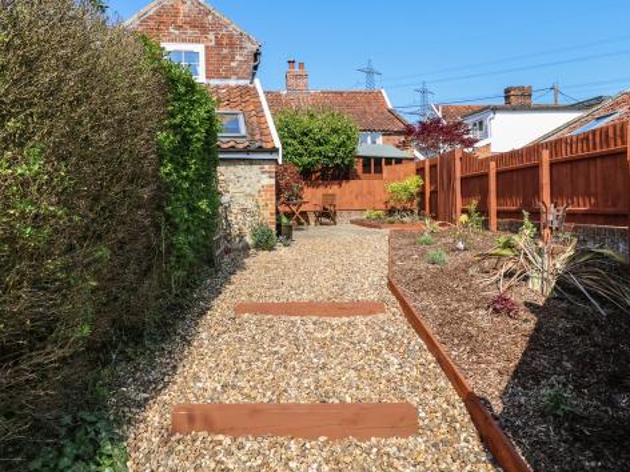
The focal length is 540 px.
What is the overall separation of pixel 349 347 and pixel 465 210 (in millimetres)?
9238

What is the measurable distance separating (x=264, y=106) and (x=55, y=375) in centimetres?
1150

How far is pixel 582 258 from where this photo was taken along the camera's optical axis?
6.00 m

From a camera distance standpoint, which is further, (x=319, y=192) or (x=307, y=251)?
(x=319, y=192)

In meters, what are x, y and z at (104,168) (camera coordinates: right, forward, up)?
(-1.48, 3.71, 0.47)

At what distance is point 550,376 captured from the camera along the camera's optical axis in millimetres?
4186

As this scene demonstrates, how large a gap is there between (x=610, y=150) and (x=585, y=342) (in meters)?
3.68

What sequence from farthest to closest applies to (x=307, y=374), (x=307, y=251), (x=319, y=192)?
1. (x=319, y=192)
2. (x=307, y=251)
3. (x=307, y=374)

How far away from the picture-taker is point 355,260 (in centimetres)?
978

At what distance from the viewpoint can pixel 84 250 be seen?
3163mm

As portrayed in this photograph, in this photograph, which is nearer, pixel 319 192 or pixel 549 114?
pixel 319 192

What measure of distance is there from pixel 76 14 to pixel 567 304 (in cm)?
499

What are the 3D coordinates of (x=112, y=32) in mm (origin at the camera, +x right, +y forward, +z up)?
(-1746, 4481, 1756)

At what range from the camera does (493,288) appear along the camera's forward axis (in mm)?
6243

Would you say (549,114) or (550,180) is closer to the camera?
(550,180)

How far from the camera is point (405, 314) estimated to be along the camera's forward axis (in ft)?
20.4

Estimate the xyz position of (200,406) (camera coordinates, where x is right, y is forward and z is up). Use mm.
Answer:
(-805, 3851, -1188)

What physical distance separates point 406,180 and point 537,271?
13.2 metres

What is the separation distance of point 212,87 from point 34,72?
476 inches

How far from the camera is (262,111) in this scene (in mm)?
13426

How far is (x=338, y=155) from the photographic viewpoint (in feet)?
79.6

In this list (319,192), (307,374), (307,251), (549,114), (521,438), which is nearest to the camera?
(521,438)

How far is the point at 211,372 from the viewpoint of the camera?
4702 millimetres
